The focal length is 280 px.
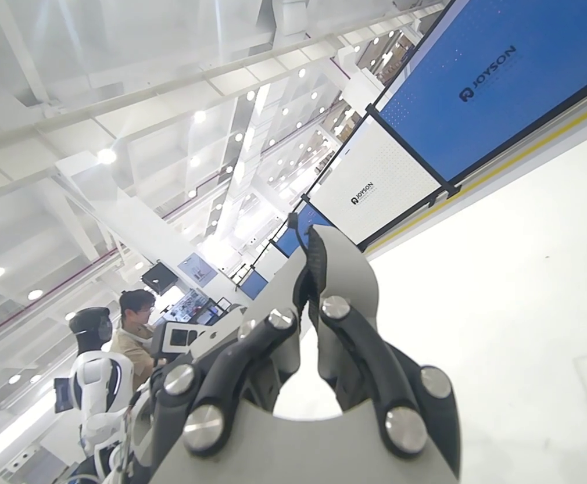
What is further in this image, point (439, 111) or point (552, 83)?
point (439, 111)

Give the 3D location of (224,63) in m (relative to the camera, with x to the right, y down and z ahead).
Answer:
(-1.240, -3.376, 5.171)

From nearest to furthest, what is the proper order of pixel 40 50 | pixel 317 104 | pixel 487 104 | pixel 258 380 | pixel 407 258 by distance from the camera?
pixel 258 380 → pixel 407 258 → pixel 487 104 → pixel 40 50 → pixel 317 104

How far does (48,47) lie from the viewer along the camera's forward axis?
3.587 metres

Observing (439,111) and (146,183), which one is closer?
(439,111)

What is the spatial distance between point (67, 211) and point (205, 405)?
5.704 m

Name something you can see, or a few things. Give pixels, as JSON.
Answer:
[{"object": "zip tie", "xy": [293, 225]}]

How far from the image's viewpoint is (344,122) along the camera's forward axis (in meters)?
6.802

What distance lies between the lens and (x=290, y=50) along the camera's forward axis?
227.52 inches

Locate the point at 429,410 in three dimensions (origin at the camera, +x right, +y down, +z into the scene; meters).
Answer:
(0.035, 0.042, 0.062)

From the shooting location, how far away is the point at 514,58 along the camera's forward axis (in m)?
1.484

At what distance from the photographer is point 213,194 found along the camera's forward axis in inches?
262.70

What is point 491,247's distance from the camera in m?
0.331

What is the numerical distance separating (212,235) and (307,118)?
154.70 inches

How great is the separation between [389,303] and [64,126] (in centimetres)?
515.7

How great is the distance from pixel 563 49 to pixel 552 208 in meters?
1.900

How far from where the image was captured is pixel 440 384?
2.63 inches

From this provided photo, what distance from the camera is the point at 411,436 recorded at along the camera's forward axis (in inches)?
2.12
